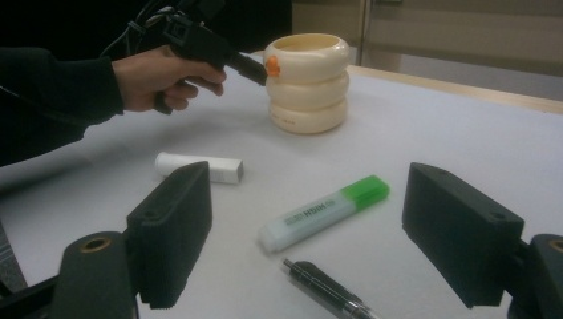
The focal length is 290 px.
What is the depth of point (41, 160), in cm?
35.6
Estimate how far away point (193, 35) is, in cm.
29.8
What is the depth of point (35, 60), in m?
0.262
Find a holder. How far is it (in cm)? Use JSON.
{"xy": [306, 83], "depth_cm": 31.4}
